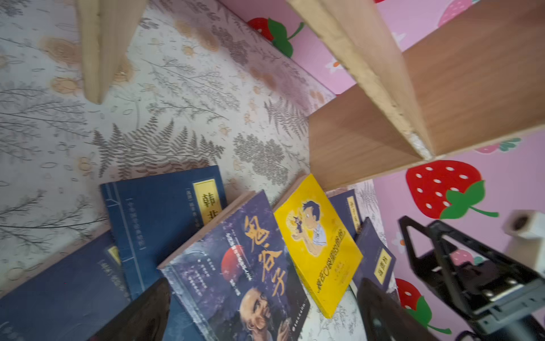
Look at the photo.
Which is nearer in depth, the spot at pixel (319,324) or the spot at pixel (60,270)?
the spot at pixel (60,270)

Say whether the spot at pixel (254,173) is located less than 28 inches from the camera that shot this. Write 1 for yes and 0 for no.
1

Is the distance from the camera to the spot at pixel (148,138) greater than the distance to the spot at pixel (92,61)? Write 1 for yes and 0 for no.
1

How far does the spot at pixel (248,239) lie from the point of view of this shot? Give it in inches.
approximately 9.8 inches

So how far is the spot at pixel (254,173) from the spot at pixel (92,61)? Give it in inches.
approximately 9.1 inches

